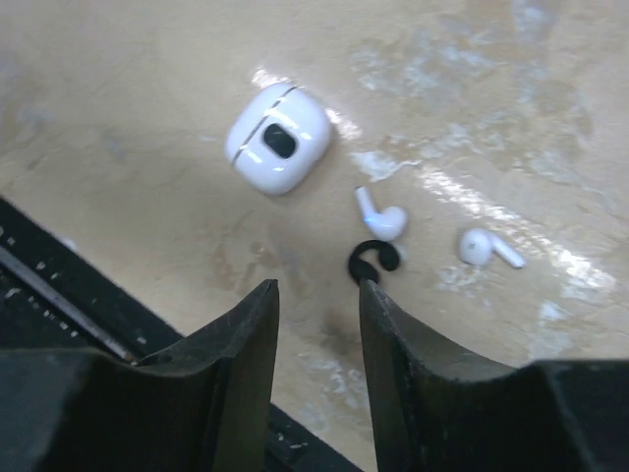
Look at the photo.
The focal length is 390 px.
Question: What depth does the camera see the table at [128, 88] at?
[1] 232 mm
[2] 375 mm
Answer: 1

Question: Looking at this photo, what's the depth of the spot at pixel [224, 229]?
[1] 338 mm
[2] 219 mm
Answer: 2

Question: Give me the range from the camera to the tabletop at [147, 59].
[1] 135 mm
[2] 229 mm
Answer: 2

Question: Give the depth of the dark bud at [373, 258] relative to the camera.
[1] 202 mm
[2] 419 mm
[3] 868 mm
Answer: 1

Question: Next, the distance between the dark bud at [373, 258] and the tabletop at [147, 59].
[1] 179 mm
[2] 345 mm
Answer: 1

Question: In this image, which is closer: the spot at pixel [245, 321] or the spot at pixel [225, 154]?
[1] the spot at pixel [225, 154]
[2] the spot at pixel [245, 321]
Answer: 2

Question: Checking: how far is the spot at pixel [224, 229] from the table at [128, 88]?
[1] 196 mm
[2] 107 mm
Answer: 2

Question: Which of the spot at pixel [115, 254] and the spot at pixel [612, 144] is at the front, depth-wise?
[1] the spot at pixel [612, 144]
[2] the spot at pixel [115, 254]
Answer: 1

